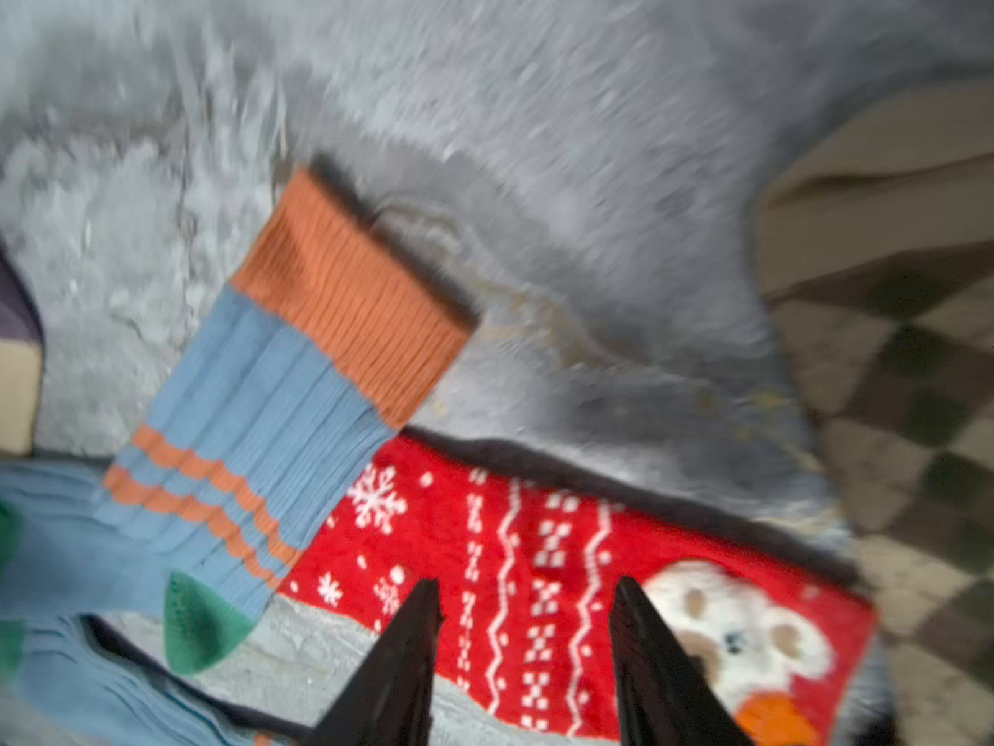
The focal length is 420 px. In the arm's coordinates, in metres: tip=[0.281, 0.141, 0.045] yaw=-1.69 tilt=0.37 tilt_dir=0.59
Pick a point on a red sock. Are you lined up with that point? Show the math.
Red sock: at (530, 552)
Going straight down, the gripper lands at: (562, 526)
Error right in the picture ≈ -0.010 m
Error up in the picture ≈ -0.008 m
Picture right, in the arm's axes = (cos(yaw), sin(yaw)) = (cos(-1.69), sin(-1.69)) = (-0.119, -0.993)
Picture up, in the arm's axes = (-sin(yaw), cos(yaw)) = (0.993, -0.119)
Move = error right × picture right + error up × picture up = -0.010 × (-0.119, -0.993) + (-0.008) × (0.993, -0.119) = (-0.007, 0.011) m
Goal = tip + move = (0.281, 0.141) + (-0.007, 0.011) = (0.274, 0.152) m
Length of the move = √((-0.007)² + 0.011²) = 0.013 m
Lined up (within 0.02 m)? 0.013 < 0.02, so yes
